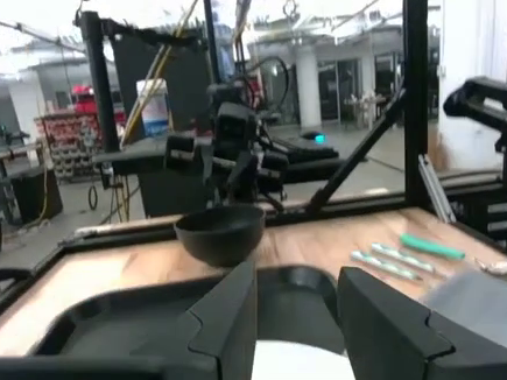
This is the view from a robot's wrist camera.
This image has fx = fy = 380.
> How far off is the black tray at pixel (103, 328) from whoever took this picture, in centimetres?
about 48.2 cm
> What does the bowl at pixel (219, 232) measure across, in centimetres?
about 12.9 cm
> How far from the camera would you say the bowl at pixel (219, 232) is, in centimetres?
about 55.4 cm
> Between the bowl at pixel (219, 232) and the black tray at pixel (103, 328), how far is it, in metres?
about 0.199 m
